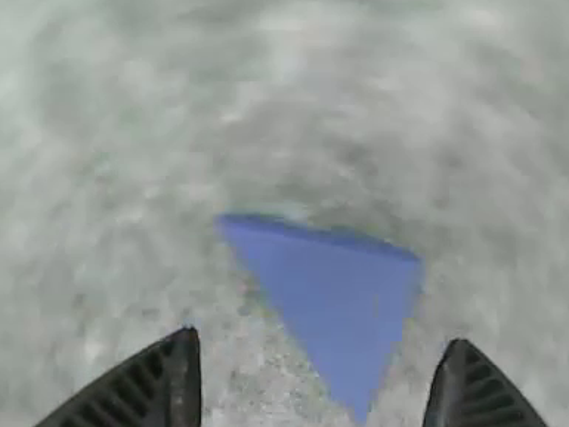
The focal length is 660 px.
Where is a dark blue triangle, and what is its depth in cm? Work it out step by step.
Location: (340, 287)
Edge pixels: (285, 324), (397, 248)
Apparent size = √((397 − 285)² + (324 − 248)²) = 135 px
True size ≈ 3.3 cm
Depth = focal length × true size ÷ apparent size = 660 × 3.3 ÷ 135 = 16.1 cm
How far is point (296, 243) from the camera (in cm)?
15.7
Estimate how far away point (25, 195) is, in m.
0.151
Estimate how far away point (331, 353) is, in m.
0.169
